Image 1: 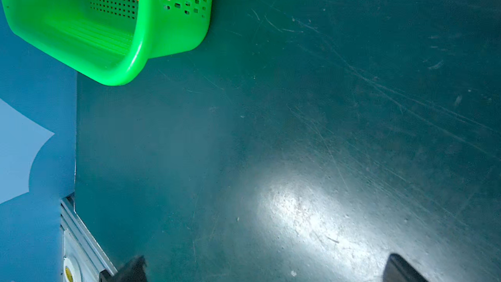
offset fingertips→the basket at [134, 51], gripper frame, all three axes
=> It's 8.9 cm left, 4.7 cm up and 13.3 cm forward.
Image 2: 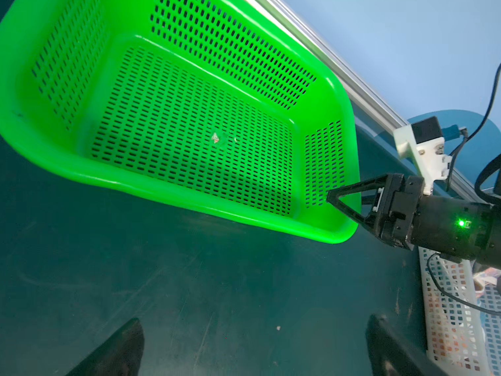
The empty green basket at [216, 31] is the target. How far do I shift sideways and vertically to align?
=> Move the gripper 4.7 cm left and 13.2 cm up.
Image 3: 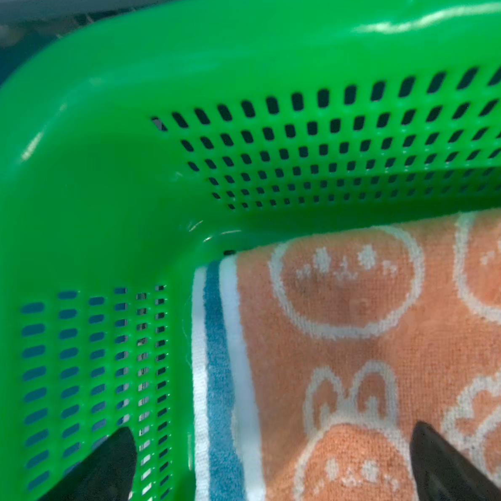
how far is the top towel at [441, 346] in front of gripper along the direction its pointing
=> Looks like 2.8 cm.
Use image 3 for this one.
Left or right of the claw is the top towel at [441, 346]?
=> Right, that's it.
